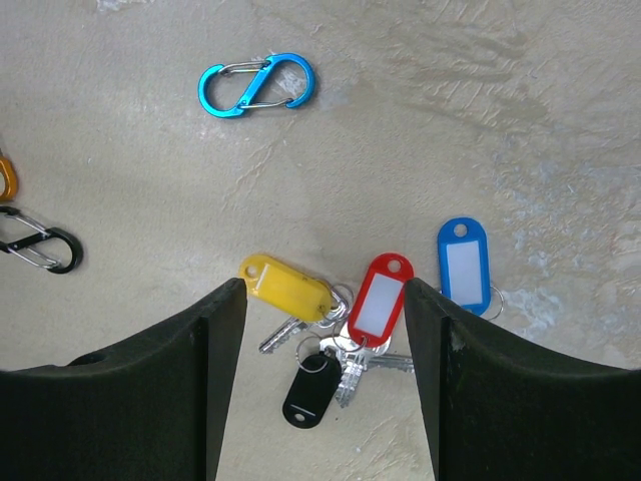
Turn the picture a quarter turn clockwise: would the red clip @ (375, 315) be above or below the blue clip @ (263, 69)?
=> below
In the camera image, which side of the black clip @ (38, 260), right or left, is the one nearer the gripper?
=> right
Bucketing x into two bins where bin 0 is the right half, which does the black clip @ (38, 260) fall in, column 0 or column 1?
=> column 1
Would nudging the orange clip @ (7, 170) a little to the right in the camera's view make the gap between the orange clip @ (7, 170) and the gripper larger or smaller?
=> smaller
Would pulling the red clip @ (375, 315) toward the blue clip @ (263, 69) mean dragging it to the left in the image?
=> yes
